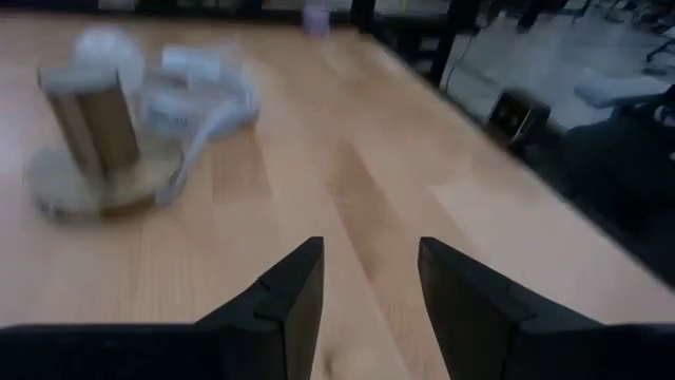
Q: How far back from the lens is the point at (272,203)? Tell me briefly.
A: Measured from the camera, the point at (272,203) is 0.252 meters away.
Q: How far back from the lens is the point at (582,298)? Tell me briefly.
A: Measured from the camera, the point at (582,298) is 0.218 meters away.
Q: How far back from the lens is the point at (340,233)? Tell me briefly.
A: Measured from the camera, the point at (340,233) is 0.236 meters away.
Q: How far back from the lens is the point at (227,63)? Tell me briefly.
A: Measured from the camera, the point at (227,63) is 0.449 meters away.
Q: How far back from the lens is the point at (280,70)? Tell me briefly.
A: Measured from the camera, the point at (280,70) is 0.456 meters away.
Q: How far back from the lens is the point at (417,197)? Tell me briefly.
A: Measured from the camera, the point at (417,197) is 0.278 meters away.
